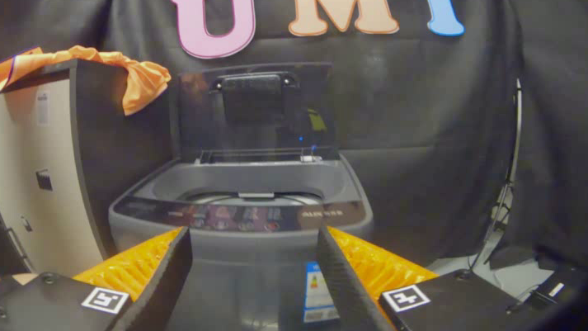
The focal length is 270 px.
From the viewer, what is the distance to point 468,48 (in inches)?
26.51

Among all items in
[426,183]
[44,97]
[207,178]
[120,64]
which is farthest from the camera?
[426,183]

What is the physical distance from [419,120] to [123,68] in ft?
2.537

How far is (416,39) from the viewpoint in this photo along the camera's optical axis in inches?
26.61

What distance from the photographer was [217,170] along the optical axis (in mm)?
494

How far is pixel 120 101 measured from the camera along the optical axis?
1.214 ft

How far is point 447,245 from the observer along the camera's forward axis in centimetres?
88.9

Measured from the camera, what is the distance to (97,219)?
1.050 feet

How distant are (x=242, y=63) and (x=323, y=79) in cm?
24.3

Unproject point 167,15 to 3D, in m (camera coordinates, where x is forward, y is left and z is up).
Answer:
(0.690, 0.412, 0.561)

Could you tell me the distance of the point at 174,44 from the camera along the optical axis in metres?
0.714

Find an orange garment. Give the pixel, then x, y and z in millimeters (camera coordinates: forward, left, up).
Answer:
[135,77], at (377, 267, 164)

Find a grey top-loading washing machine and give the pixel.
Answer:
[242, 229]

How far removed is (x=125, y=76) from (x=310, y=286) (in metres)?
0.462

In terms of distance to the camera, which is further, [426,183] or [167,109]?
[426,183]

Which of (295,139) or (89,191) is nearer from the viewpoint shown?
(89,191)

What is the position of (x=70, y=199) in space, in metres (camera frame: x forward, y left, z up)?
(0.303, 0.328, -0.076)

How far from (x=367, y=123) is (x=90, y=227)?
2.374 feet

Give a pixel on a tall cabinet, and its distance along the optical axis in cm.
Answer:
(40, 163), 27.9 cm

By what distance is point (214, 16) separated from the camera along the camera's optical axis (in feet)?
2.237
